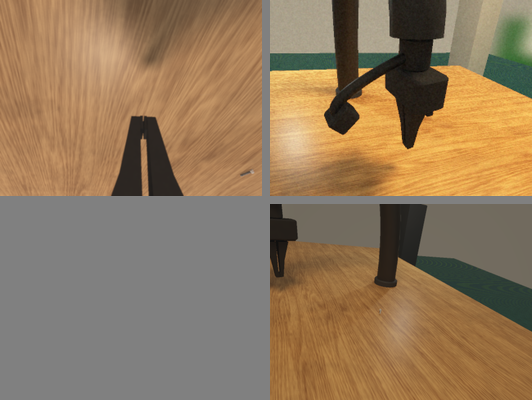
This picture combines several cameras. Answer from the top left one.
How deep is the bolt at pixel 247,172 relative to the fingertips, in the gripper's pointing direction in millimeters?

67 mm.

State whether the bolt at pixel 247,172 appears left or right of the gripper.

Right.

